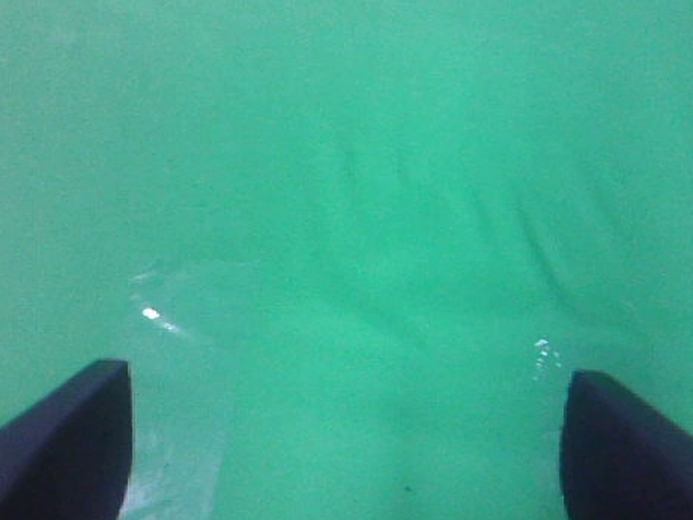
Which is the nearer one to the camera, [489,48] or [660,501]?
[660,501]

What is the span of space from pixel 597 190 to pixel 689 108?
2.98 inches

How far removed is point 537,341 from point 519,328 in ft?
0.033

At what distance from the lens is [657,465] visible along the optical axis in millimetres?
94

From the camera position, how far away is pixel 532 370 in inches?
13.72

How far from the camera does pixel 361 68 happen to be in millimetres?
398

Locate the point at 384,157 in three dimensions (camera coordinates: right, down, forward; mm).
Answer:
(19, -53, 381)

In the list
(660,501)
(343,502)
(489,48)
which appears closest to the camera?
(660,501)

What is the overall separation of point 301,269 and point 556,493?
5.91 inches

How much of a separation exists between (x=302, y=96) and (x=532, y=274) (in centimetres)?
14.8

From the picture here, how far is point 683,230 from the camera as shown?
0.378 meters

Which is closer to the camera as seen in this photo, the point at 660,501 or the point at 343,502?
the point at 660,501

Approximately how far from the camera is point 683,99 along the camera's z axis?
0.404 metres

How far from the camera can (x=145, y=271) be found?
0.354 m

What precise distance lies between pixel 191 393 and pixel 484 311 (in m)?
0.139

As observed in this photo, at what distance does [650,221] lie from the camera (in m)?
0.379

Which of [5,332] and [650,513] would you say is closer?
[650,513]

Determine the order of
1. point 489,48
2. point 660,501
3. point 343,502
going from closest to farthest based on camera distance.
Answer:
point 660,501
point 343,502
point 489,48

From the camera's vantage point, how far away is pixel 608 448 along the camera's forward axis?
10.7cm

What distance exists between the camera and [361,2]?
412mm

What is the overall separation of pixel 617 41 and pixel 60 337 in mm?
328

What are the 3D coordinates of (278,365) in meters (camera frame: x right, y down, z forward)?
(-0.030, 0.048, 0.342)

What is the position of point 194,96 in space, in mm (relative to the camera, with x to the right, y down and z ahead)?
(-78, -84, 385)
